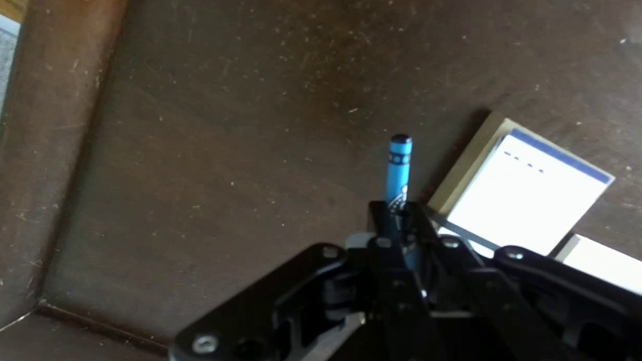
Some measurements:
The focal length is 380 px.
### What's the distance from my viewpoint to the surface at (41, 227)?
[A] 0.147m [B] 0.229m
B

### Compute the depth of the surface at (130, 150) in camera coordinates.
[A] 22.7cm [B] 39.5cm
A

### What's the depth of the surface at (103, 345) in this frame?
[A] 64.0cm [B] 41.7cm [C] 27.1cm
C

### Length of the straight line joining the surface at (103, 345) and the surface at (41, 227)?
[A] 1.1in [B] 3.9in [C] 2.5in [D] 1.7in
B

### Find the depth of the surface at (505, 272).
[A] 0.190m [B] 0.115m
B

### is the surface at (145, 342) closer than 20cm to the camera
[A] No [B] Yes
A

